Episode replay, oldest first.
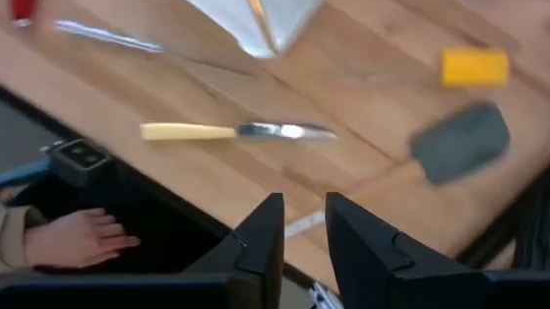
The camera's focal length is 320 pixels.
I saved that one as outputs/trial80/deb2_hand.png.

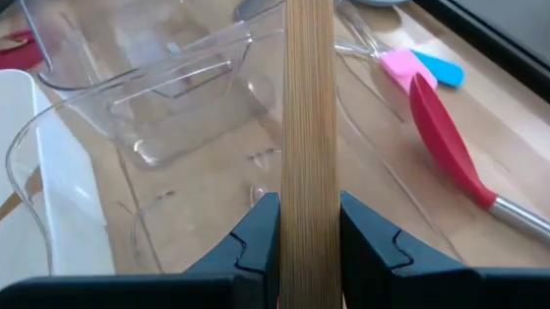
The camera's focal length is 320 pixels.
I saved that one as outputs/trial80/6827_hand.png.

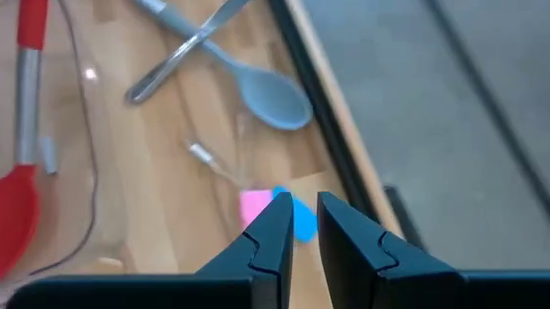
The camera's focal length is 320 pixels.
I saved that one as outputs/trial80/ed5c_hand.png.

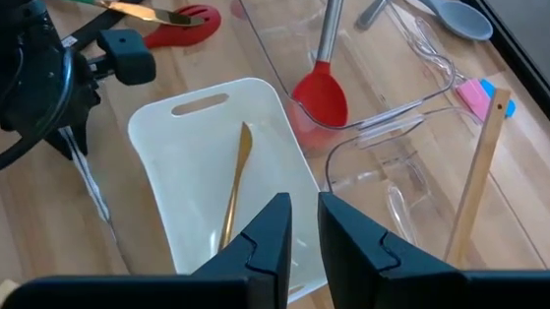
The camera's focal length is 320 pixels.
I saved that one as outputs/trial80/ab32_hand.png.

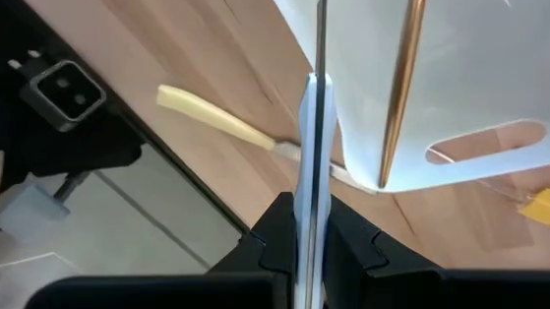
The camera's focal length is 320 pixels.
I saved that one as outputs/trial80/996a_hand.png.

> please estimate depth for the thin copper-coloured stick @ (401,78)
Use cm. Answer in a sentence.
It's 16.2 cm away.
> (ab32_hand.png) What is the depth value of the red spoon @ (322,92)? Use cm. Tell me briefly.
38.4 cm or so.
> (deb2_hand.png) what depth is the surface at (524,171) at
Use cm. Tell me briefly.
Estimated at 31.7 cm.
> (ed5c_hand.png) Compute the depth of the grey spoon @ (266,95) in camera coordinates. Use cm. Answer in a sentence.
It's about 35.5 cm away.
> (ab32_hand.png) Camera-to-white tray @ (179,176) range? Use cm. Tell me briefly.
Somewhere near 34.3 cm.
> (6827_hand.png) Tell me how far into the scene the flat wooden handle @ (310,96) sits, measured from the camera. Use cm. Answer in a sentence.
Its depth is about 9.8 cm.
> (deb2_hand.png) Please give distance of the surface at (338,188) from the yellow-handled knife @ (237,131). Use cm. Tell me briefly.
Around 12.9 cm.
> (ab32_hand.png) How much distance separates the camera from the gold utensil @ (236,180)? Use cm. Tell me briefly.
34.2 cm from the camera.
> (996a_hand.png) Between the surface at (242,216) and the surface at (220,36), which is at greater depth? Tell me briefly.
Looks like the surface at (242,216).
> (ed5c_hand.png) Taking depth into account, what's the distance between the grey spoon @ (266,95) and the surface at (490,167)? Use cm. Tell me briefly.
Roughly 134.1 cm.
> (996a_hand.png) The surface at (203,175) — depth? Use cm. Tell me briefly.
Roughly 35.2 cm from the viewpoint.
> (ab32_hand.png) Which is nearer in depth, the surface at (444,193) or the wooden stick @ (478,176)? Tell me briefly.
Looks like the wooden stick @ (478,176).
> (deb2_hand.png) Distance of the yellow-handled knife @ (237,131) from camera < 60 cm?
Yep
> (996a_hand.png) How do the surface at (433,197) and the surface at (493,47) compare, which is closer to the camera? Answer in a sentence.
The surface at (493,47) sits closer.
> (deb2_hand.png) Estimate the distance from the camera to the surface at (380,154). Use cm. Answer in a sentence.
The camera is 33.9 cm from the surface at (380,154).
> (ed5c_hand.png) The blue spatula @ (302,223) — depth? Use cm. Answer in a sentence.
Its depth is about 32.7 cm.
